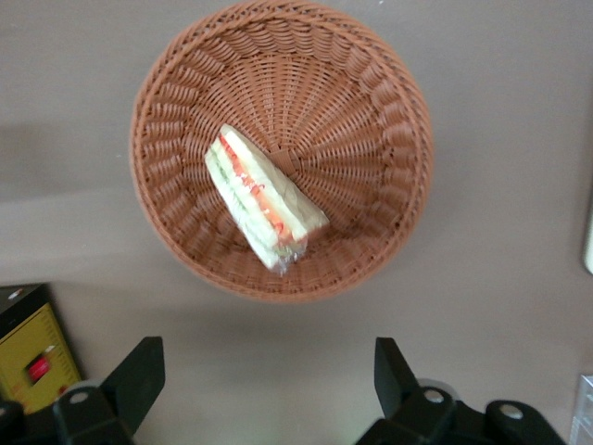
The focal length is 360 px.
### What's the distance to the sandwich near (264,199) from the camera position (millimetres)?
312 mm from the camera.

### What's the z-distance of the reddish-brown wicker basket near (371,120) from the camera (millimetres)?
Around 370 mm.

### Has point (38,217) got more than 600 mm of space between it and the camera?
No

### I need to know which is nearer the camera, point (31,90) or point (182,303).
Should be point (31,90).

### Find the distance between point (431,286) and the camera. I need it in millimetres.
447 mm or so.

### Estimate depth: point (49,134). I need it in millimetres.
I'd say 398 mm.

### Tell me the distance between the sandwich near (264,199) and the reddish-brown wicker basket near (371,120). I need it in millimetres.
approx 147 mm

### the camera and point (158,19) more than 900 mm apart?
No

